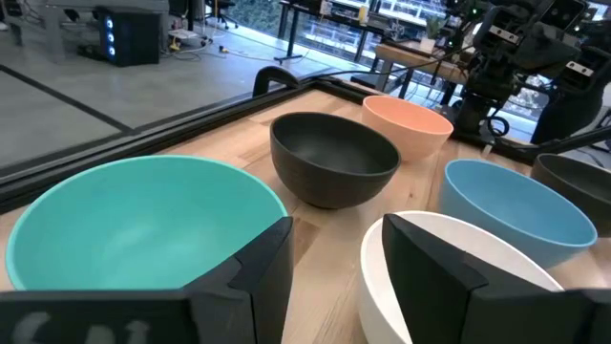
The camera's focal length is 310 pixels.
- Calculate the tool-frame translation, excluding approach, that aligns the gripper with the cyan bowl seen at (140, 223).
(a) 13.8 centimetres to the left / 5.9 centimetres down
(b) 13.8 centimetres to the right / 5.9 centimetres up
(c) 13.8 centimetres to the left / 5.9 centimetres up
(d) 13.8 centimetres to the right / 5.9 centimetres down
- a
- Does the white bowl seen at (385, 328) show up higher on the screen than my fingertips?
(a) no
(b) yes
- a
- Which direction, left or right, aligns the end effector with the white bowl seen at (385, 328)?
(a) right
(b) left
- a
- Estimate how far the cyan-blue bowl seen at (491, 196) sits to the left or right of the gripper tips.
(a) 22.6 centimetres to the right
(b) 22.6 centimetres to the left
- a
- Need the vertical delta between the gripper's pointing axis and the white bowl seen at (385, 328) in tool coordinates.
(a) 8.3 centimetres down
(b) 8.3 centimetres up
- a
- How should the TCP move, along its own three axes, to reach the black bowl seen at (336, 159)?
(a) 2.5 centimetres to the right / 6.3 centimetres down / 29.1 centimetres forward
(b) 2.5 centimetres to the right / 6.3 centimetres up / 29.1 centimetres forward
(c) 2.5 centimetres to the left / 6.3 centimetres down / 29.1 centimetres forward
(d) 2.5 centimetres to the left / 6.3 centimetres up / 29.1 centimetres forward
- a
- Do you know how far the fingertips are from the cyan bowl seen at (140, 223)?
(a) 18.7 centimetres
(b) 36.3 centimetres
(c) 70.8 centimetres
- a
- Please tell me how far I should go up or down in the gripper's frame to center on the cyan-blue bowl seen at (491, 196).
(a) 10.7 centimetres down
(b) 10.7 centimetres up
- a
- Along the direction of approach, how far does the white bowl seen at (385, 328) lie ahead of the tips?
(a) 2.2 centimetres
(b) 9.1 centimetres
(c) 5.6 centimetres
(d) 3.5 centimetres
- d
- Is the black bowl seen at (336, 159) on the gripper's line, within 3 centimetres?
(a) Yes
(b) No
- b
